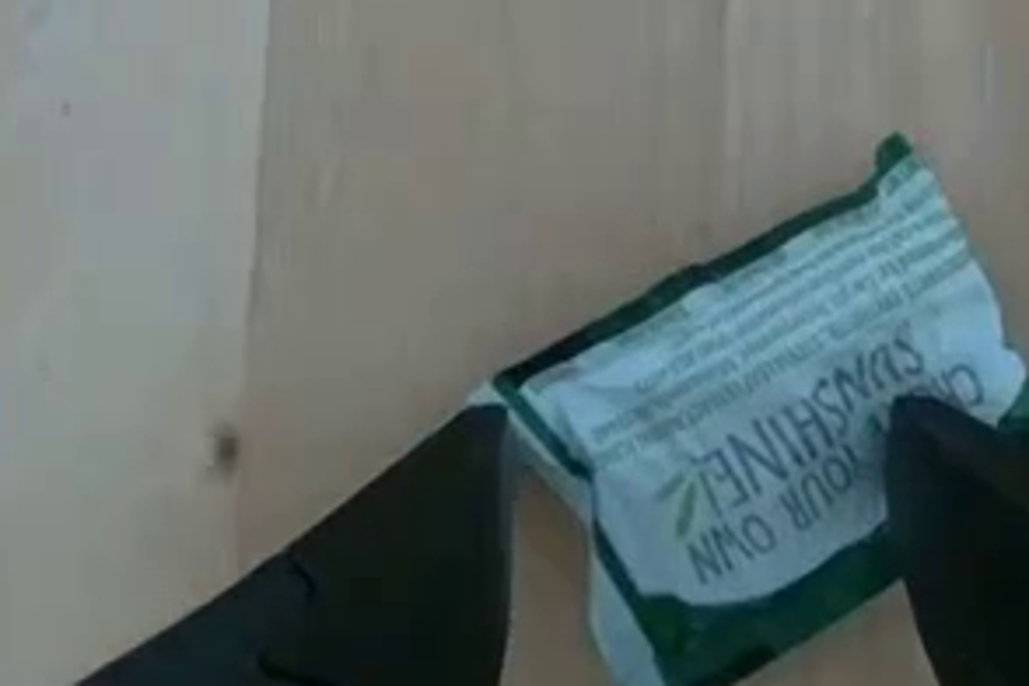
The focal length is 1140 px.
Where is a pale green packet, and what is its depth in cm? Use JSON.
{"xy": [698, 414], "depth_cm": 10.9}
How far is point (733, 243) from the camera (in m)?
0.116
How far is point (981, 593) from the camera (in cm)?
8.6
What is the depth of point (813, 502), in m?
0.109
